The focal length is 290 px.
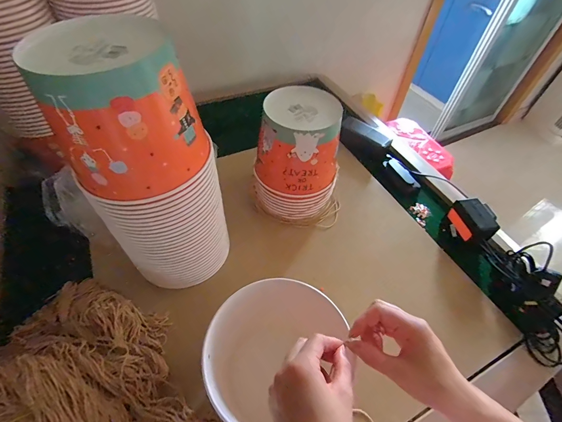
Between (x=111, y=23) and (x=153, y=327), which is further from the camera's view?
(x=153, y=327)

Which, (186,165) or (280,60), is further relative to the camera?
(280,60)

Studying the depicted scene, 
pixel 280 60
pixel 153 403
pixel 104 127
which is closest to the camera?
pixel 104 127

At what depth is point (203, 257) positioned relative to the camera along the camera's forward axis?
45.3cm

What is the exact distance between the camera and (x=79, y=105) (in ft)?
0.797

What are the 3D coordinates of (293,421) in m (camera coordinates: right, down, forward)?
(0.010, 0.170, 0.238)

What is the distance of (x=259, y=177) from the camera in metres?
0.548

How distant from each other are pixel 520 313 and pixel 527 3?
170.9cm

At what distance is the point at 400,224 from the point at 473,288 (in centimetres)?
17.0

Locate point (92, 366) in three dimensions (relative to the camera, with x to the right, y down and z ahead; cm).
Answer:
(-22.8, 18.8, 35.6)

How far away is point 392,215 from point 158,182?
1.608ft

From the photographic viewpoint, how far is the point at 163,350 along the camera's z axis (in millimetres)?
424

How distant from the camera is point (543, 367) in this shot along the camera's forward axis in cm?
44.0

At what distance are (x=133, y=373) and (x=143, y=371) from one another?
0.039ft

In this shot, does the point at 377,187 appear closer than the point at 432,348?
No

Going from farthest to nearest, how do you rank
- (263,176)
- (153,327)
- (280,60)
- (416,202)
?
1. (280,60)
2. (416,202)
3. (263,176)
4. (153,327)

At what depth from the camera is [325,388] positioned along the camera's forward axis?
0.816ft

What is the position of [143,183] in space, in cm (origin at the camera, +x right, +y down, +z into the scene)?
(-14.3, -2.9, 30.6)

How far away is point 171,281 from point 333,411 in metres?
0.312

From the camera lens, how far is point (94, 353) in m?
0.370

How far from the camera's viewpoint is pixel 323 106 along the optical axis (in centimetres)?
48.4

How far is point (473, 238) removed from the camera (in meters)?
0.540

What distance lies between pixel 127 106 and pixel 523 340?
2.064 feet
